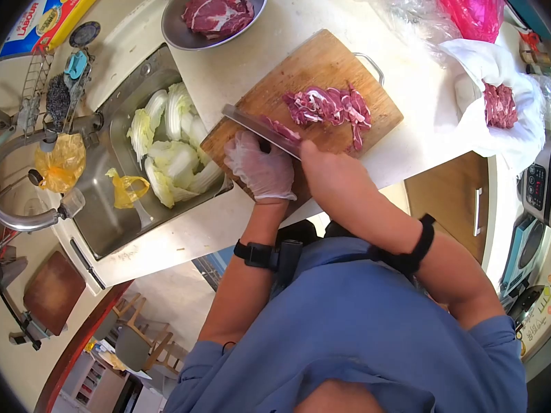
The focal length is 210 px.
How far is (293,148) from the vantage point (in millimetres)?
328

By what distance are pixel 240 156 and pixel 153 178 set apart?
339mm

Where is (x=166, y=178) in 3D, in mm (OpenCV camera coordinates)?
(-287, -75, 504)

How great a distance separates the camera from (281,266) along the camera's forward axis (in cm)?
32.3

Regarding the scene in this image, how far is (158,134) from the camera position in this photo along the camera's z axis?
1.557 feet

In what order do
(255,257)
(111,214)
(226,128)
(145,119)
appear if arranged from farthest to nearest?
(111,214), (145,119), (226,128), (255,257)

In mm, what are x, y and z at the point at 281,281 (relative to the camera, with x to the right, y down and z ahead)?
(9, 119, 322)

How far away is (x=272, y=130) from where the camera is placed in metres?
0.324

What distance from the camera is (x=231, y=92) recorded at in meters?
0.347

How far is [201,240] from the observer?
0.472 m

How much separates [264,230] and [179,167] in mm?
312

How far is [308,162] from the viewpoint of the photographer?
0.273 m

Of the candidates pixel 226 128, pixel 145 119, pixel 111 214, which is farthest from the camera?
pixel 111 214

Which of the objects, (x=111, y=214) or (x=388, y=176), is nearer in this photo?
(x=388, y=176)

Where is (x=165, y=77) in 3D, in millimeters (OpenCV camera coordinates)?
(-277, -322, 406)

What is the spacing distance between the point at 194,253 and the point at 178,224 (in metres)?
0.085

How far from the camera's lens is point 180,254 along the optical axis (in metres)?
0.493

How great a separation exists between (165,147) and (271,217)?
1.178 feet

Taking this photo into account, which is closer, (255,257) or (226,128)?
(255,257)

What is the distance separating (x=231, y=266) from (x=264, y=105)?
272 mm

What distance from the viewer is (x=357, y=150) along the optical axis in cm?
34.4

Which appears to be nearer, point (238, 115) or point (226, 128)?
point (238, 115)

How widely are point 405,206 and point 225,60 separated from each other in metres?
1.376
